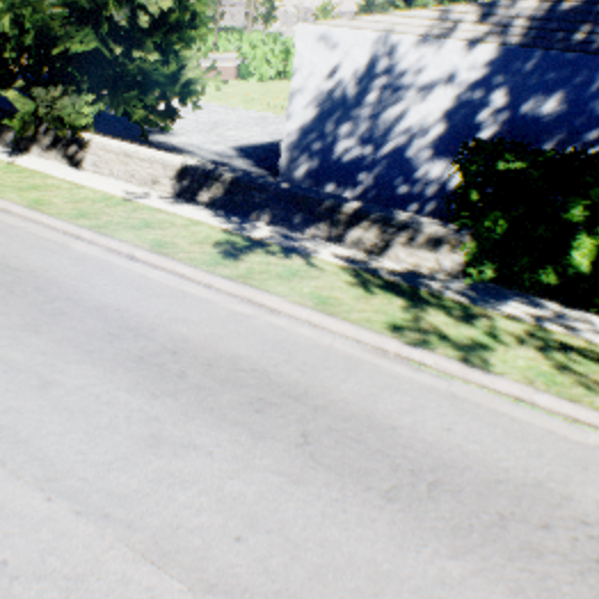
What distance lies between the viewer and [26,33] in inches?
512

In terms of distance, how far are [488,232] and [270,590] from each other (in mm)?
7274

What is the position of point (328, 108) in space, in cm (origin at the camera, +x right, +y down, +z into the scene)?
(56, -410, 1531)

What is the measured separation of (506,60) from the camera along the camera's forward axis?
531 inches

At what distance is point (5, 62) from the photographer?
13.6 metres

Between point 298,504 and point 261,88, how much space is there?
3339cm

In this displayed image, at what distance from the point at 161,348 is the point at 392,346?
264cm

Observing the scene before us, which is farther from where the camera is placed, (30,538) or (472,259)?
(472,259)

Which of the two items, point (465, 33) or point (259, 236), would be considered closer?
point (259, 236)

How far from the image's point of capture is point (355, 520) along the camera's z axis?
5901 millimetres

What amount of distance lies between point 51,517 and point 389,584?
230 centimetres

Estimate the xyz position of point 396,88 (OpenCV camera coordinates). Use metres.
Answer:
(1.88, -4.28, 14.53)

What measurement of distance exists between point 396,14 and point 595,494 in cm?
1017

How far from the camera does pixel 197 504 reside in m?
5.68

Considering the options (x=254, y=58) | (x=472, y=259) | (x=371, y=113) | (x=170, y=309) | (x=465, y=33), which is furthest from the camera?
(x=254, y=58)

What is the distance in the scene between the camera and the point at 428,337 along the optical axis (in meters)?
9.12

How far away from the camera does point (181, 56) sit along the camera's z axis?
15.2m

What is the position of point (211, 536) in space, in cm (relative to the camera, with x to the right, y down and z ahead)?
(-66, 158, 541)

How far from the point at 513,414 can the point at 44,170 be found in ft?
32.6

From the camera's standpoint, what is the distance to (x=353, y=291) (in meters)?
10.1

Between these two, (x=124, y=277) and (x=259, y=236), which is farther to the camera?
(x=259, y=236)

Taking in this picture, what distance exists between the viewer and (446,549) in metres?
5.81

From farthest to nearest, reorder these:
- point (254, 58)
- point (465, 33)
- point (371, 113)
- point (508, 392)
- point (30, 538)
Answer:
point (254, 58)
point (371, 113)
point (465, 33)
point (508, 392)
point (30, 538)
